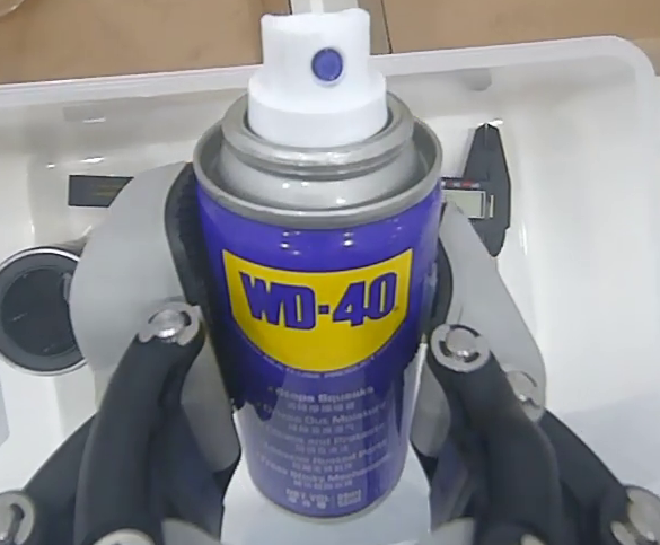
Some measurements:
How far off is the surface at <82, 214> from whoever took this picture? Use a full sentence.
The image puts the surface at <82, 214> at a depth of 27.4 cm.
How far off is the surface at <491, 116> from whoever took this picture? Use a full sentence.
The image puts the surface at <491, 116> at a depth of 30.5 cm.
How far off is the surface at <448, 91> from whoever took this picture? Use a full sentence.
The image puts the surface at <448, 91> at a depth of 28.8 cm.
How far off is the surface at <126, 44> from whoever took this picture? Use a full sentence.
The image puts the surface at <126, 44> at a depth of 26.7 cm.
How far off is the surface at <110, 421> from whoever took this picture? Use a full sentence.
The image puts the surface at <110, 421> at a depth of 8.2 cm.
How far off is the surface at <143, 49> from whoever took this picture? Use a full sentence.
The image puts the surface at <143, 49> at a depth of 26.8 cm.
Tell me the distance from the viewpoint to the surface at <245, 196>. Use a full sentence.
The surface at <245, 196> appears at a camera distance of 8.8 cm.
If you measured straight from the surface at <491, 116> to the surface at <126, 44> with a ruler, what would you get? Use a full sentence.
The vector from the surface at <491, 116> to the surface at <126, 44> has a length of 20.5 cm.
